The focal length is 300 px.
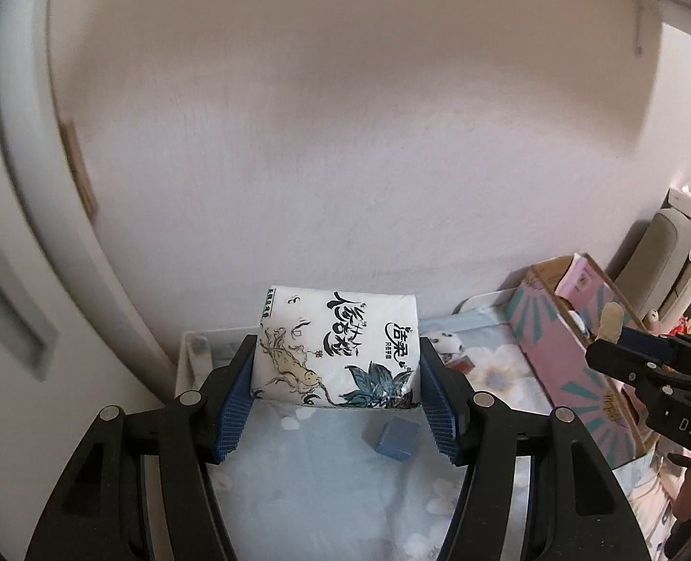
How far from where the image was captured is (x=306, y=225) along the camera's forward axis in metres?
0.286

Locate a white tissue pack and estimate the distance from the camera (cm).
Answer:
(335,350), 10.2 cm

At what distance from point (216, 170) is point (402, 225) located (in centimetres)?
19.3

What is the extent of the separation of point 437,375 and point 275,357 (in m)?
0.056

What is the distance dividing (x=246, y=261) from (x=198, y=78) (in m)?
0.190

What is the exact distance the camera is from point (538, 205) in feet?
1.045

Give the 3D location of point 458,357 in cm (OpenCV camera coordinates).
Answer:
(16.4, 11.2, 39.4)

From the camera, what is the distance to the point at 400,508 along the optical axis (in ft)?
0.803

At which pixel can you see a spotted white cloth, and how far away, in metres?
(452,343), 0.406 metres

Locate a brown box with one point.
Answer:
[462,364]

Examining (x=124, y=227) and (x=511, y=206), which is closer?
(x=124, y=227)

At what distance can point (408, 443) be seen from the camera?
295 mm

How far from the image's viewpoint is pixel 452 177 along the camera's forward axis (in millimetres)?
273

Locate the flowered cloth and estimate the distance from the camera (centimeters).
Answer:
(338,491), 25.9 centimeters

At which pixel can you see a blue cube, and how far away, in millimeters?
(397, 440), 295 millimeters

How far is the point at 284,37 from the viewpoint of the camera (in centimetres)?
16.4

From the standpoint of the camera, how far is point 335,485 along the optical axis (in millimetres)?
264

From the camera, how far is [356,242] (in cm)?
30.9

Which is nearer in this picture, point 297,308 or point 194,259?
point 297,308

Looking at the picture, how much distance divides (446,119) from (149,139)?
26.5 cm

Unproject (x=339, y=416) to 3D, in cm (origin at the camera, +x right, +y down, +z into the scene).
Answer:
(-0.6, 16.3, 32.5)

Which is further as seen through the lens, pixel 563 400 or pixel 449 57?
pixel 563 400
